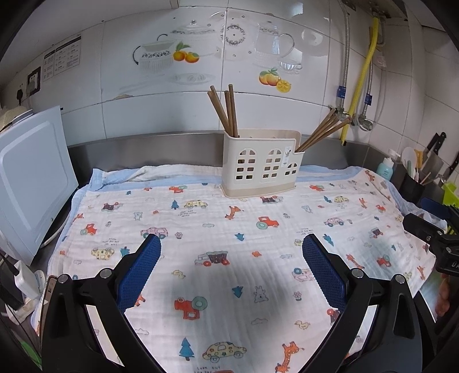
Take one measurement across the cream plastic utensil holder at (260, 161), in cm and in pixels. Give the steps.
Actual size ≈ 15.7 cm
Edge pixels: (262, 129), (262, 195)
Size in the image = 195 - 129 = 66 px
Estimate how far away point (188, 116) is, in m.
0.429
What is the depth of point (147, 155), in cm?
43.4
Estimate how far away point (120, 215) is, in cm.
31.6
